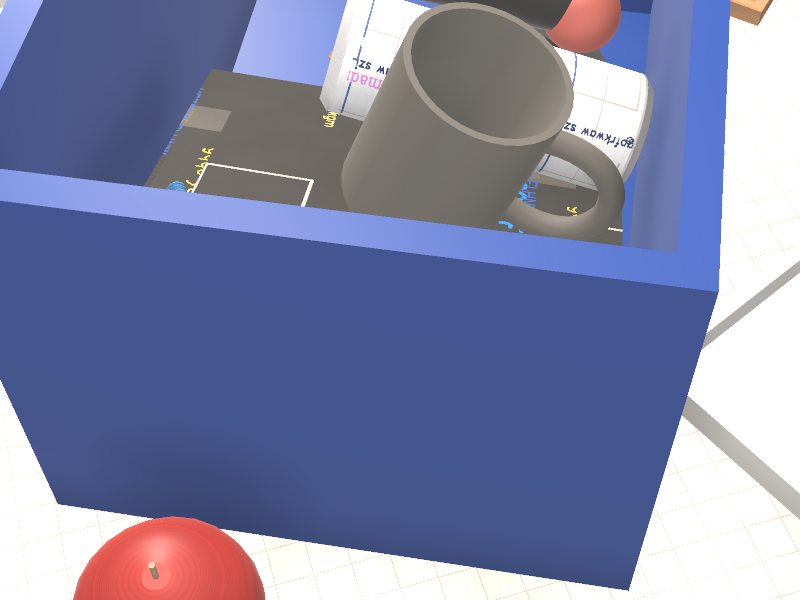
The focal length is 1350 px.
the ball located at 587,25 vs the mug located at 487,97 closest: the mug
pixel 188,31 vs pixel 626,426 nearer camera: pixel 626,426
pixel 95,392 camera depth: 52.9 cm
